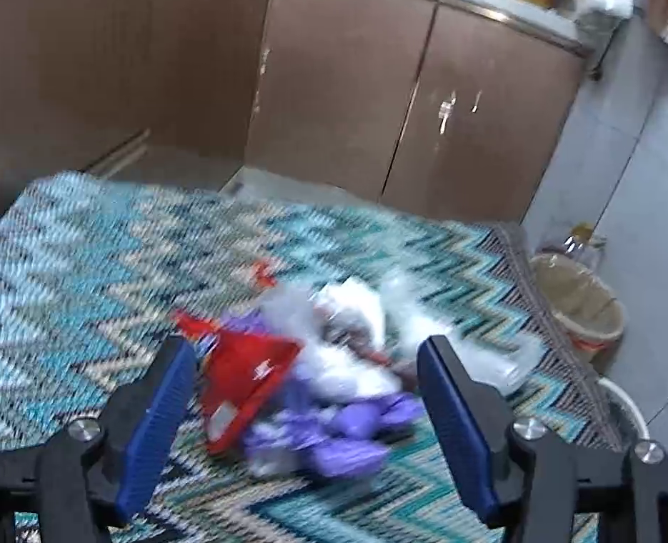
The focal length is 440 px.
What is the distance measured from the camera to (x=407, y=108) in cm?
115.5

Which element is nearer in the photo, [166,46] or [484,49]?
[166,46]

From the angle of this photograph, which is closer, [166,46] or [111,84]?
[111,84]

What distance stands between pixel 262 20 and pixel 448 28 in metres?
0.504

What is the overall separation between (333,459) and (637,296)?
891 millimetres

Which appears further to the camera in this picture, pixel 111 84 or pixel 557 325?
pixel 111 84

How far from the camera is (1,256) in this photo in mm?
318

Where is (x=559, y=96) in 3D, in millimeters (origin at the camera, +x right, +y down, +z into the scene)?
(641, -470, 1044)

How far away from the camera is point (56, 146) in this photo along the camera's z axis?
457mm

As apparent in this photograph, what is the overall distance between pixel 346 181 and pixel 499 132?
48.4 cm

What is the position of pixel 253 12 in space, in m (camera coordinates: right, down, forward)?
(-0.196, -0.648, 0.952)

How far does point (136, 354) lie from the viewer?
11.68 inches

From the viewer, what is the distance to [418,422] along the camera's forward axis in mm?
312

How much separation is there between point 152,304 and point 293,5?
39.96 inches

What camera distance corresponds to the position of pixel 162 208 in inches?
17.05

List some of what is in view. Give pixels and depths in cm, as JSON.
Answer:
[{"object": "zigzag-patterned table cover", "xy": [99, 289], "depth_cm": 33.1}, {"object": "red wrapper", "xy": [246, 382], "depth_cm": 24.2}]

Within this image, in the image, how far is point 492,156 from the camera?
1.191 metres

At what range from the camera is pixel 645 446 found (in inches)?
2.71
